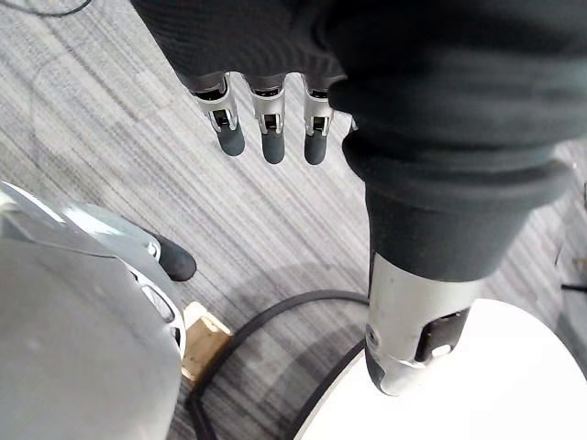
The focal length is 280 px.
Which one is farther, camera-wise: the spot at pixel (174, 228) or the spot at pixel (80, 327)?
spot at pixel (174, 228)
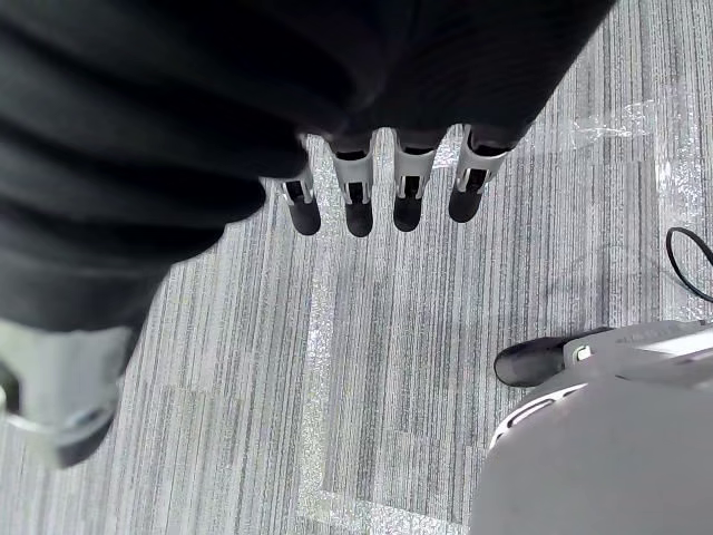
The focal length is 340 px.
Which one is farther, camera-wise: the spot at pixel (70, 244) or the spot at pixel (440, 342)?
spot at pixel (440, 342)
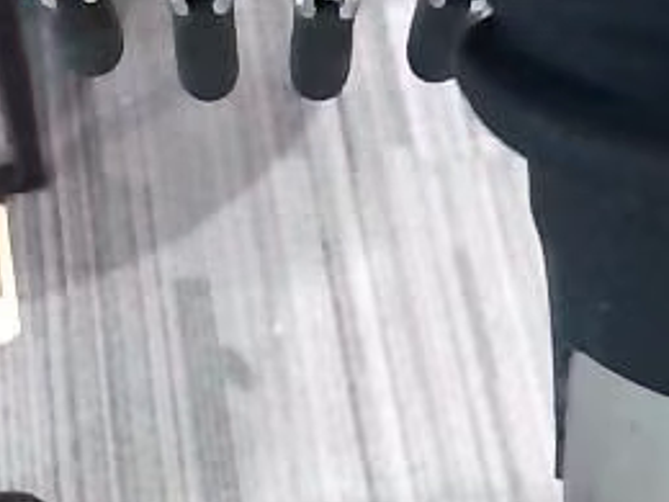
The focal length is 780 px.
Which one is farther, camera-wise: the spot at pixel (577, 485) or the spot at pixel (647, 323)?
spot at pixel (577, 485)
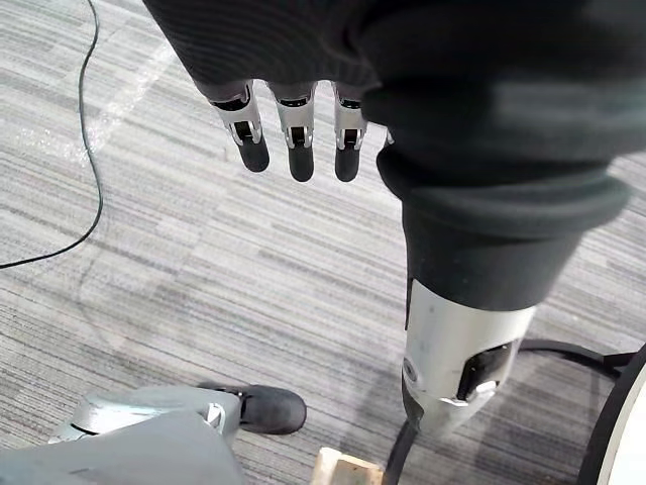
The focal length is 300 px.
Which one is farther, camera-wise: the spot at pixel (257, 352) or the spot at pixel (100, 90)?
spot at pixel (100, 90)
